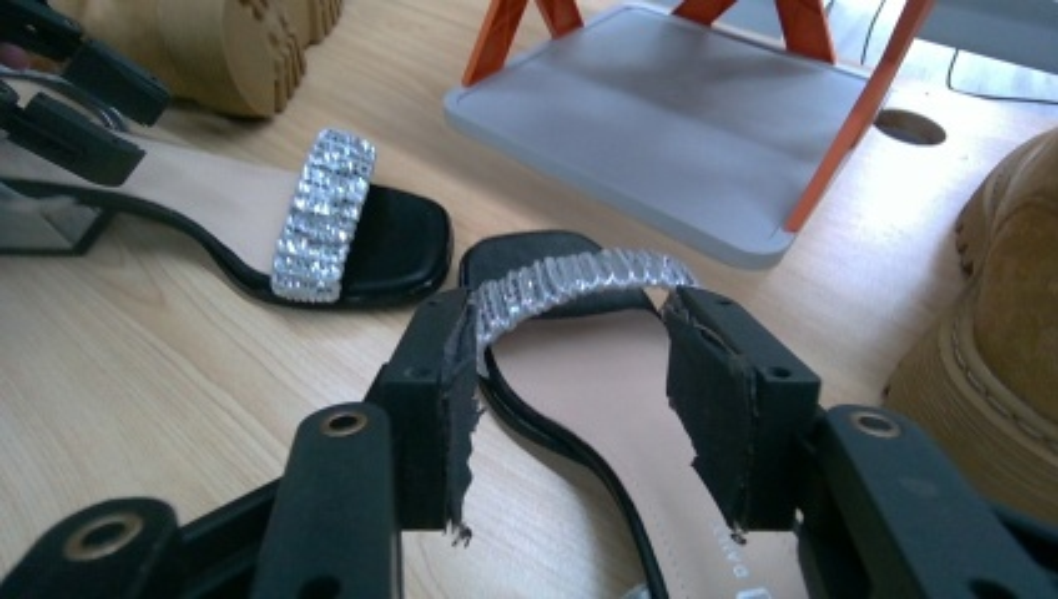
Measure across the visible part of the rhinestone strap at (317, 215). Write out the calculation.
Physical size ≈ 3.0 cm
Opposite edges: (288, 208), (355, 226)
Apparent size = √((355 - 288)² + (226 - 208)²) = 69 px
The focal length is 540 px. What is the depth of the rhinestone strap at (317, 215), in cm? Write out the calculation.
Depth = focal length × physical size / apparent size = 540 × 3.0 / 69 = 23.5 cm
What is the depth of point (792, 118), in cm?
37.3
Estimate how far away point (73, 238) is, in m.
0.27
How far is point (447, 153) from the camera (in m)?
0.34
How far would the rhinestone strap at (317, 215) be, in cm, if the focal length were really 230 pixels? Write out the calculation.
Depth = focal length × physical size / apparent size = 230 × 3.0 / 69 = 10.0 cm
